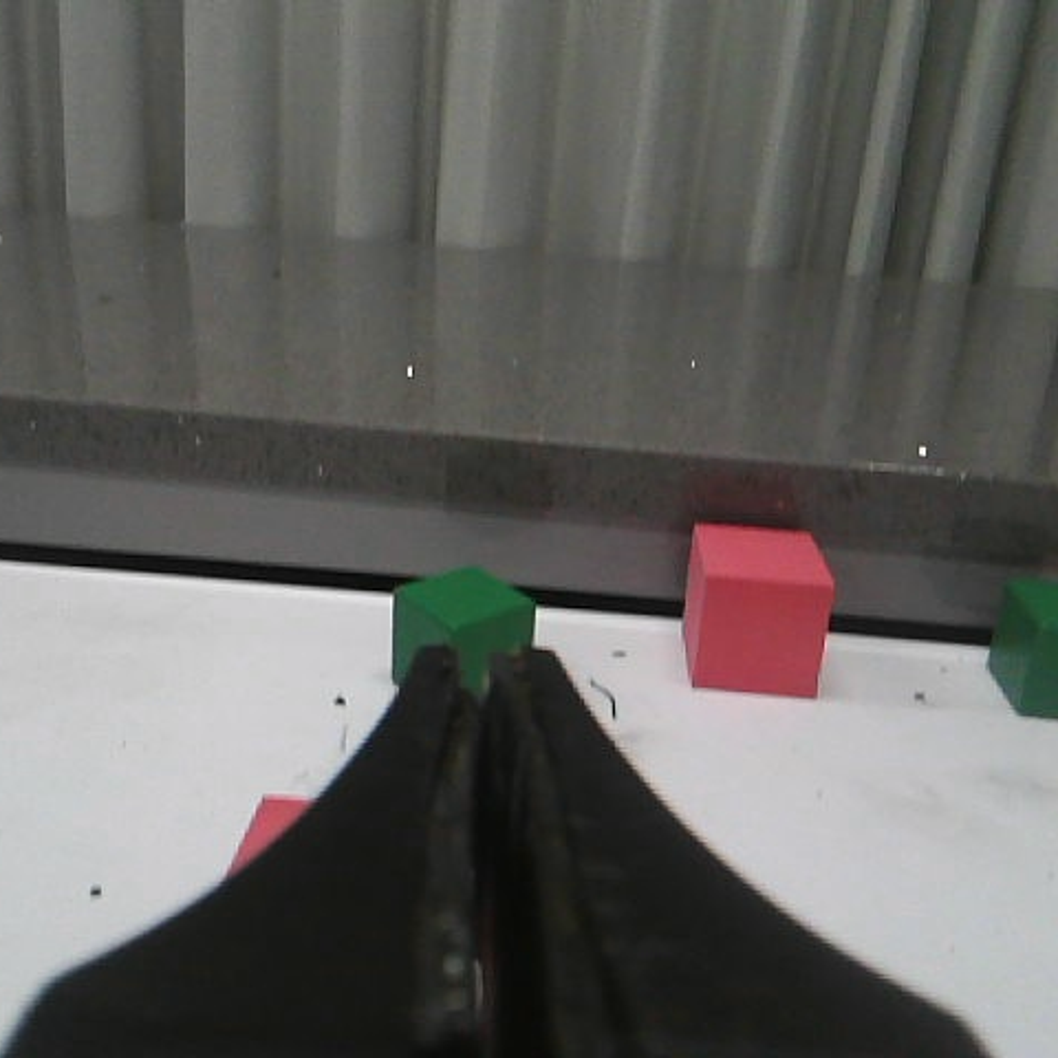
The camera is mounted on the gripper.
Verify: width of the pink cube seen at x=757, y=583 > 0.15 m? no
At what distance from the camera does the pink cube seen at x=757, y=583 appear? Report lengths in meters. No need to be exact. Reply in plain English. The image puts the pink cube seen at x=757, y=583 at a depth of 0.50 m.
